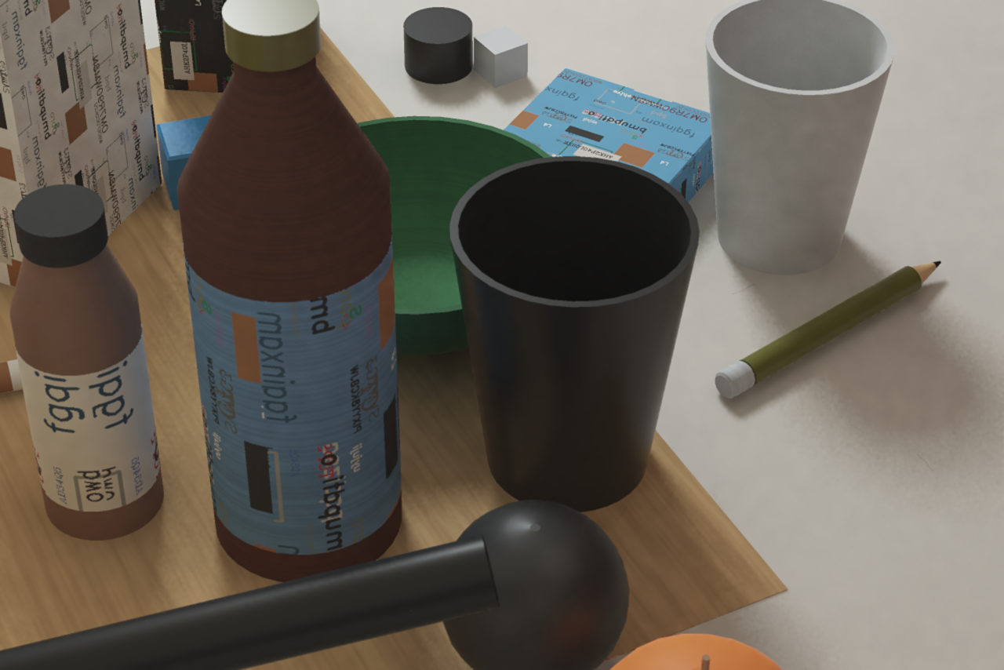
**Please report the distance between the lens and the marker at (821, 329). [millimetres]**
884 millimeters.

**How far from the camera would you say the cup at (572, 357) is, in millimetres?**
754 millimeters.

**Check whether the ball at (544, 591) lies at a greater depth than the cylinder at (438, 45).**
No.

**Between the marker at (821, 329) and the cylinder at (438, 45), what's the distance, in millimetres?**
252 millimeters.

